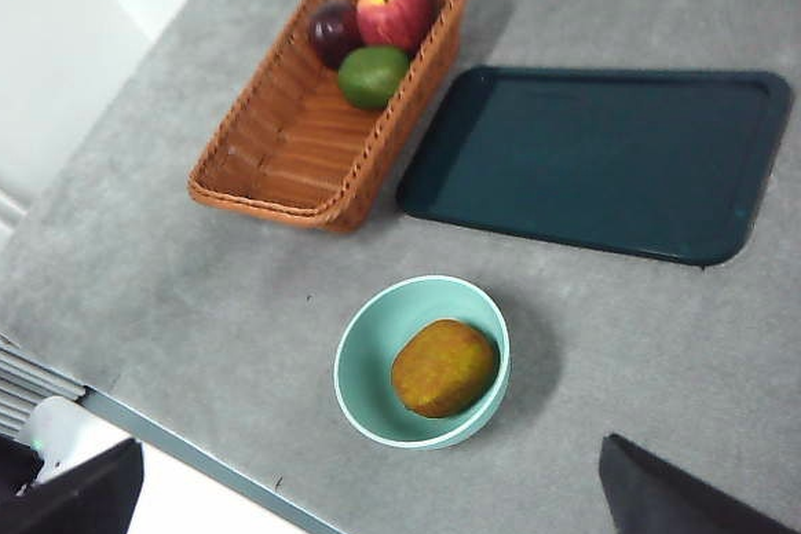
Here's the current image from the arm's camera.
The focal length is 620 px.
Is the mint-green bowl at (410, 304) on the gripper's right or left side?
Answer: right
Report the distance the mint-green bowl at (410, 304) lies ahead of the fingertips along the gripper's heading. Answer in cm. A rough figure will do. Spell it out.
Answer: thirty-one centimetres
